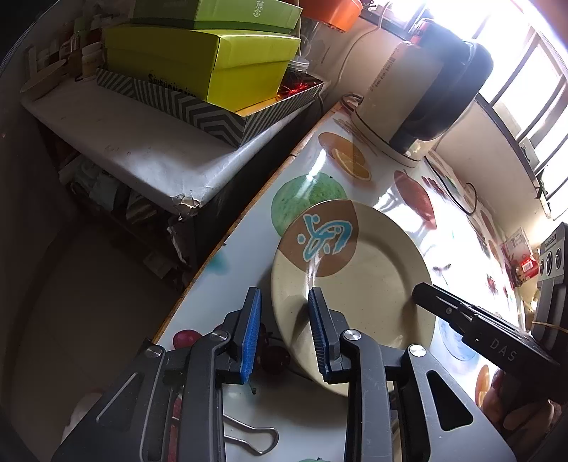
Length of the straight line joining the spot at (185, 70) and the spot at (179, 203)? (in cm) Digits only.
Answer: 13.2
How much distance separates the camera from the spot at (149, 261)? (in cm) Digits only.
Answer: 65.5
Find the distance between the spot at (185, 70) and the camera. (in cm) Digits only.
Answer: 14.4
I'd like to know how much farther the spot at (292, 229) is than the spot at (254, 321) from where the camera is. (in cm) Digits only.
Answer: 4.6
